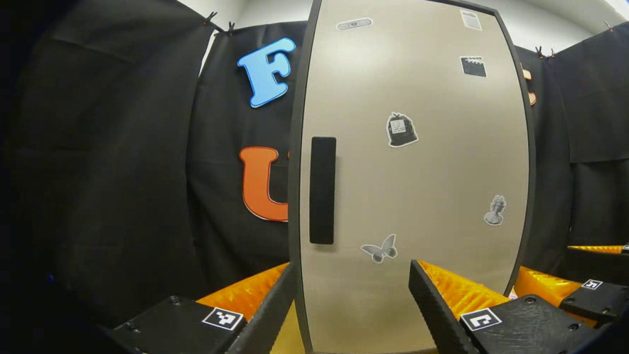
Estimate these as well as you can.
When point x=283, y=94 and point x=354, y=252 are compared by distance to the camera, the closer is point x=354, y=252.
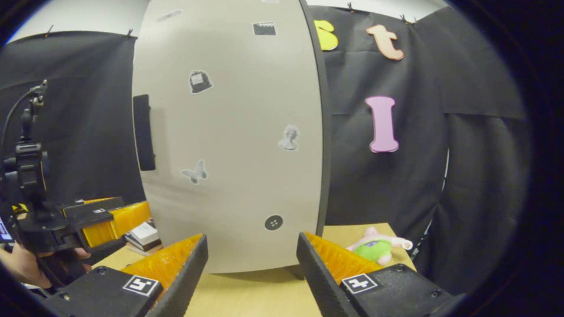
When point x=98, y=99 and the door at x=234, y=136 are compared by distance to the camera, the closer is the door at x=234, y=136.
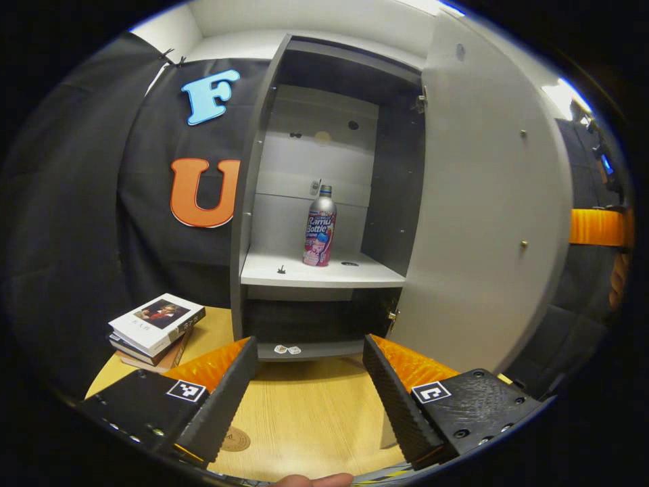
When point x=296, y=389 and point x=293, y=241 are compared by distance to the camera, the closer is point x=296, y=389.
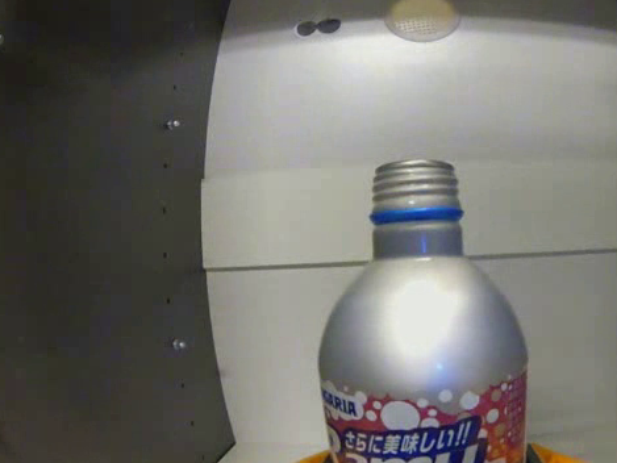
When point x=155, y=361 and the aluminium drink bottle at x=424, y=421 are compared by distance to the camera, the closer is the aluminium drink bottle at x=424, y=421.
